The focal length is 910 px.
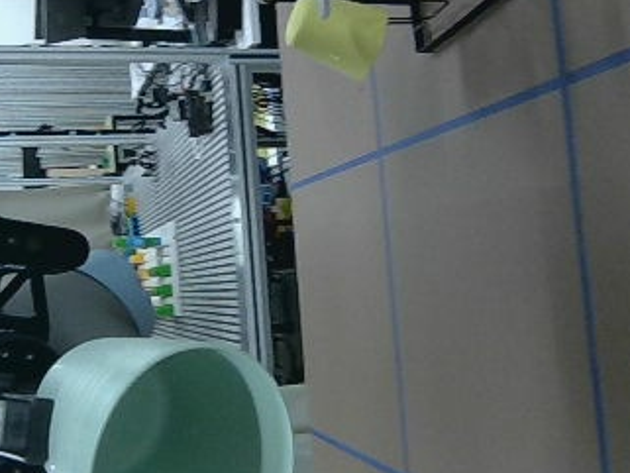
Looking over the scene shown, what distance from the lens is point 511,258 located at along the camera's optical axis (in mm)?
791

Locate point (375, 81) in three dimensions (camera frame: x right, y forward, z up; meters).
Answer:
(0.067, 1.019, 0.174)

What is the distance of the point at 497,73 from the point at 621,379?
27.5cm

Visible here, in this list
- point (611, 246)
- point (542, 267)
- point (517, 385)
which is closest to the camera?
point (611, 246)

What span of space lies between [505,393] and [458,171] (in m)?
0.206

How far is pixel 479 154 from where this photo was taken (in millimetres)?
826

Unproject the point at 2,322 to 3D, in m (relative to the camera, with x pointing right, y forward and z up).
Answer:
(-0.149, 0.423, -0.042)

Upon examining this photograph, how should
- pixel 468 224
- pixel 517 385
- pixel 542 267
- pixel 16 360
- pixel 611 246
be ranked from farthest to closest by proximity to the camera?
pixel 468 224 → pixel 517 385 → pixel 542 267 → pixel 611 246 → pixel 16 360

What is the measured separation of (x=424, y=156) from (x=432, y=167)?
0.022 metres

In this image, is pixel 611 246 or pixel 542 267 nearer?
pixel 611 246

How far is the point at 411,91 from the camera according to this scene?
0.944 metres

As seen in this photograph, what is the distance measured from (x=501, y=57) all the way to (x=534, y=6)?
0.061 metres

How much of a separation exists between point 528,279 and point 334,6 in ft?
1.070

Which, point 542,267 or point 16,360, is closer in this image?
point 16,360

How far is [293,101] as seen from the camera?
128.4 centimetres

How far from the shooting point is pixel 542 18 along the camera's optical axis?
2.381 ft

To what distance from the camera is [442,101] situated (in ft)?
2.902

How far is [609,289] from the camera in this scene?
67.4cm

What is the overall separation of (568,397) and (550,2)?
30.6 centimetres

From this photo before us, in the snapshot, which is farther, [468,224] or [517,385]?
[468,224]

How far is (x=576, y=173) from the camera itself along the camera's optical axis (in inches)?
27.56

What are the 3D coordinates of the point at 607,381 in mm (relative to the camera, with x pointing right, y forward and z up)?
(209, 684, -104)

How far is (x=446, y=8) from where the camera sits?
2.820ft
